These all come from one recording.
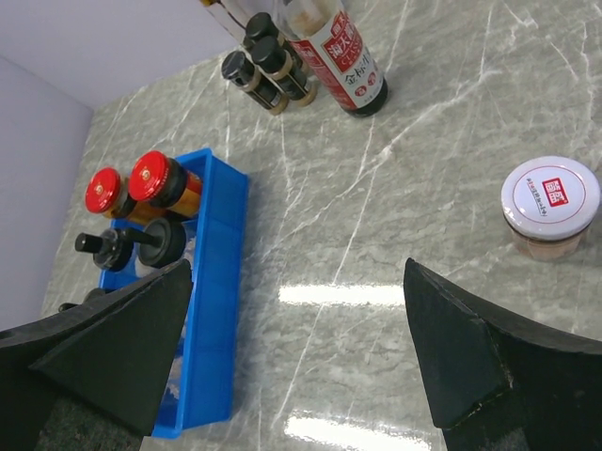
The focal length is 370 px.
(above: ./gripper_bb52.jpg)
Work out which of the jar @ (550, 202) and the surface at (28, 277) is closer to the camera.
jar @ (550, 202)
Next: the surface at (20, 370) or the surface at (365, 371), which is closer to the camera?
surface at (20, 370)
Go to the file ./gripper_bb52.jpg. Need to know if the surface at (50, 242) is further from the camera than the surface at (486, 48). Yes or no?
Yes
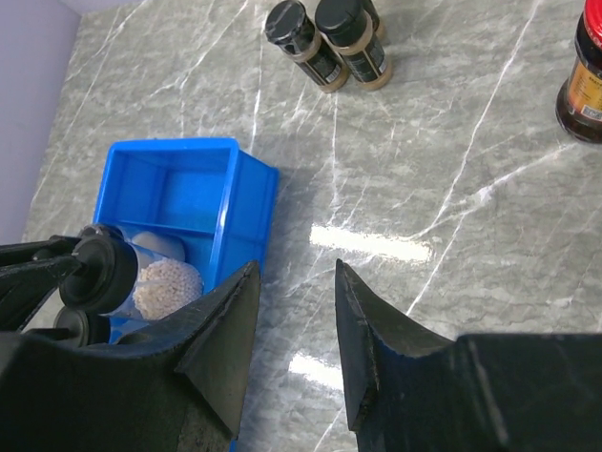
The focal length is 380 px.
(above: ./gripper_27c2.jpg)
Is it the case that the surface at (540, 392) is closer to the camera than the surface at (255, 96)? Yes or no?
Yes
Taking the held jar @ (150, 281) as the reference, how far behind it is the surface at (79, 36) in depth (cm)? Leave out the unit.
38.2
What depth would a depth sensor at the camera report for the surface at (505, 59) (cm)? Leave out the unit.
33.4
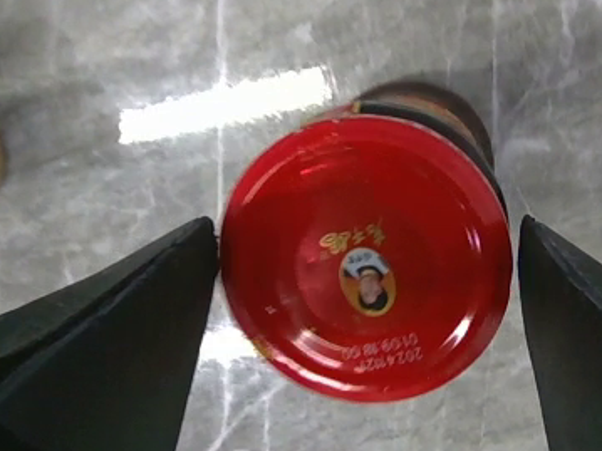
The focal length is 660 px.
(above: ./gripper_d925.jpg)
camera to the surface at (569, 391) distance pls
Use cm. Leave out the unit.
10.5
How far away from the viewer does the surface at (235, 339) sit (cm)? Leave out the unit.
31.5
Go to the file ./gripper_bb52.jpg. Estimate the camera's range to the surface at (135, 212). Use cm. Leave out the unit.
51.6
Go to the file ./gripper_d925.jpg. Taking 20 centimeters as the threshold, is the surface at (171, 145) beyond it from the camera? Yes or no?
Yes
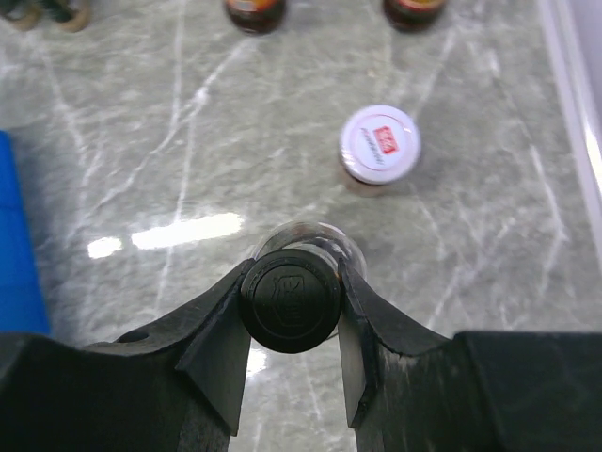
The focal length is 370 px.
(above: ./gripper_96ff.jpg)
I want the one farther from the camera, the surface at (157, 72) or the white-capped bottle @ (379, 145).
surface at (157, 72)
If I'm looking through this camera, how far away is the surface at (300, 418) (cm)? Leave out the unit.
37.2
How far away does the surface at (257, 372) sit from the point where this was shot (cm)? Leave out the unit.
37.5
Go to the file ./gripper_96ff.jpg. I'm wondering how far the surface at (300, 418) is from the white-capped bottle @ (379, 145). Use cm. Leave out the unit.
27.8
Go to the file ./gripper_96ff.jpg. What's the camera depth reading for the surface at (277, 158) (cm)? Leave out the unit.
38.6
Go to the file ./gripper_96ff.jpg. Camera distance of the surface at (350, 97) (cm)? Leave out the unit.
38.7
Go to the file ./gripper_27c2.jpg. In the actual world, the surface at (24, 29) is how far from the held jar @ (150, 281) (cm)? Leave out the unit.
62.3
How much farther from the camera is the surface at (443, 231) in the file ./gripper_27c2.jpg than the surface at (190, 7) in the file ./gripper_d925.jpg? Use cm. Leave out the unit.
5.9
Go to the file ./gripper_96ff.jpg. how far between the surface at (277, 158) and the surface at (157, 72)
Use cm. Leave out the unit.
16.1
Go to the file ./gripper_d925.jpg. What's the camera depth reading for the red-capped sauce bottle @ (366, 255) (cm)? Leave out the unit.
14.3
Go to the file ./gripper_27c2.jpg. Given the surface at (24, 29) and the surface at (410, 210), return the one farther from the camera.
surface at (24, 29)
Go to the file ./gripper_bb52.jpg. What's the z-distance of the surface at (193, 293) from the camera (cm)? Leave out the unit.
42.8
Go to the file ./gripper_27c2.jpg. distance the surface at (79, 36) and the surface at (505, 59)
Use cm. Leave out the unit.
73.4
